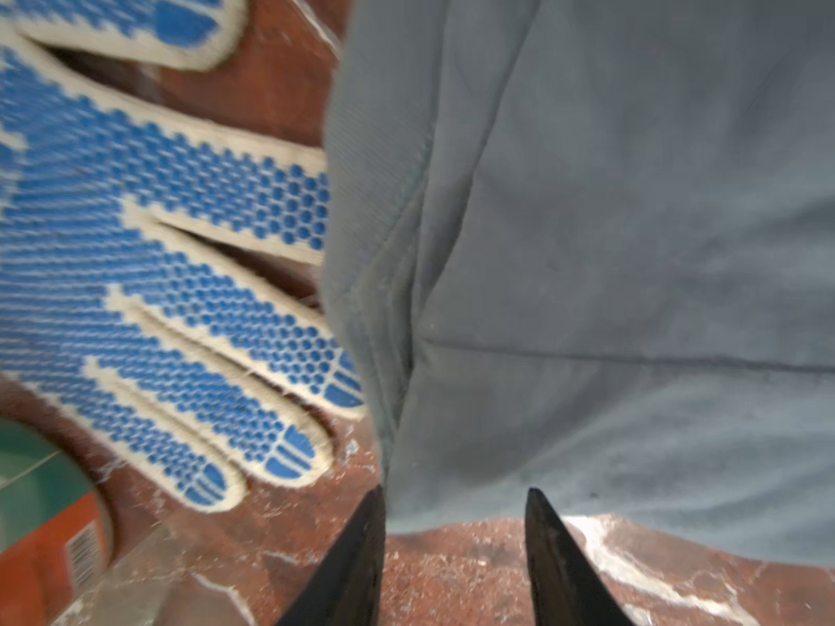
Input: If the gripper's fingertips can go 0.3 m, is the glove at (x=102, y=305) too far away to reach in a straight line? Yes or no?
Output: no
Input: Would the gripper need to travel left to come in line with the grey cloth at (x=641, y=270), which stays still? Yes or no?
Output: no
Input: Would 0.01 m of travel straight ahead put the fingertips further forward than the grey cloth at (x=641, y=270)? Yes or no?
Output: no
